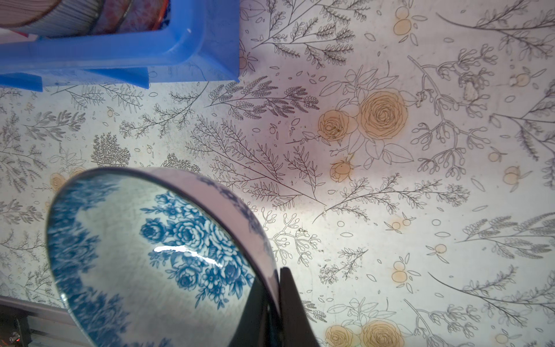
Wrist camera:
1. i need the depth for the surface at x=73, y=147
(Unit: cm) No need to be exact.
The surface at x=73, y=147 sits about 25cm away.
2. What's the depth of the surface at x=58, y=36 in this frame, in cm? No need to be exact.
Roughly 12cm.
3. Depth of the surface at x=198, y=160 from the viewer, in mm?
Approximately 213mm.
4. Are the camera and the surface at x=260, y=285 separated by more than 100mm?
no
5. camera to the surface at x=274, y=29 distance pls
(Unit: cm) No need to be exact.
Approximately 18cm.
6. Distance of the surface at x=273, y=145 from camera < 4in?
no
